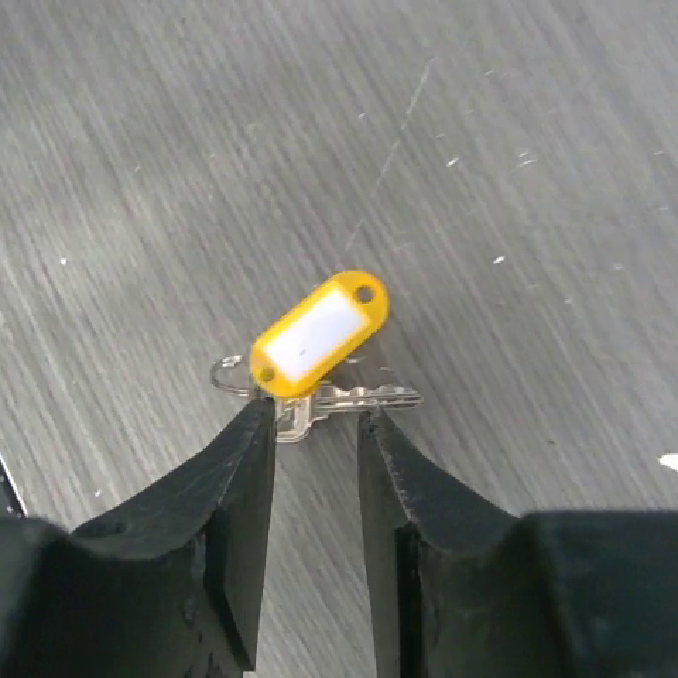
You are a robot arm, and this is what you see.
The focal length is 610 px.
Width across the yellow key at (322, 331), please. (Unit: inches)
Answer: 0.9 inches.
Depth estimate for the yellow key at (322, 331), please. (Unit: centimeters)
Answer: 19.0 centimeters.
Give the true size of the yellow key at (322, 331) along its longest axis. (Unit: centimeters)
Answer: 4.9 centimeters.
